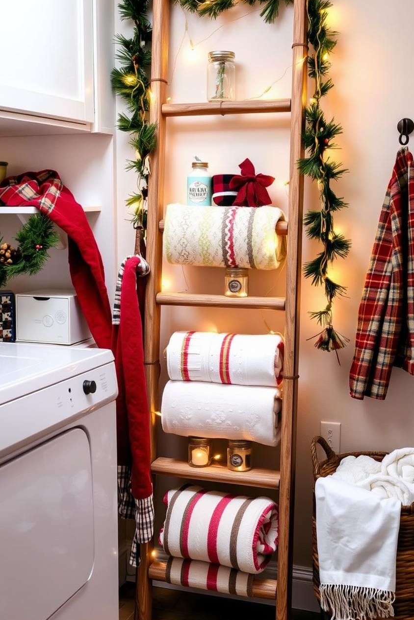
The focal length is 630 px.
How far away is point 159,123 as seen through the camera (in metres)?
1.90

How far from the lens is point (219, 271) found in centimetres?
204

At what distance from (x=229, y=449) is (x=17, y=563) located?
2.83 ft

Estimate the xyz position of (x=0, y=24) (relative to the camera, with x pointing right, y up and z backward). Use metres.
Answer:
(-0.50, 0.70, -1.57)

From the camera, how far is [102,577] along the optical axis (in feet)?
4.66

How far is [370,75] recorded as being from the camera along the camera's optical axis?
1839 millimetres

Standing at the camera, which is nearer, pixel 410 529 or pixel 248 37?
pixel 410 529

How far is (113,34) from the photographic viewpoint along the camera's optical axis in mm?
2040

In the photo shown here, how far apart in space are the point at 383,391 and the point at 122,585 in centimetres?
116

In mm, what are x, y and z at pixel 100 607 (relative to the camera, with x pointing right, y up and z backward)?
(-239, -668, -1418)

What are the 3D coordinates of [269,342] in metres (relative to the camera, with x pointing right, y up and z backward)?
(0.18, -0.09, -1.78)

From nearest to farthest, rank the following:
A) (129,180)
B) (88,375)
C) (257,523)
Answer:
(88,375)
(257,523)
(129,180)

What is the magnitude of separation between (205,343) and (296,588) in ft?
2.94

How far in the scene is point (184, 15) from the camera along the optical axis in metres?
2.00

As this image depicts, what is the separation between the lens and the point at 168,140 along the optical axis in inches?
81.1

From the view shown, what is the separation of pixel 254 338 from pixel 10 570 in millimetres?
937

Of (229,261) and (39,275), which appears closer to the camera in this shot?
(229,261)

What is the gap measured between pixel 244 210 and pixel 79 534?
3.10 feet

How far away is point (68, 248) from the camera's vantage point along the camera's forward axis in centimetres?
195

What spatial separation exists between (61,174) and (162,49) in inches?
20.4

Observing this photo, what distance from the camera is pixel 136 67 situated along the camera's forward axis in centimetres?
198

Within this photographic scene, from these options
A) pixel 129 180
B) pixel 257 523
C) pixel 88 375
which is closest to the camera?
pixel 88 375

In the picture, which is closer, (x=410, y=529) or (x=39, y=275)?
(x=410, y=529)
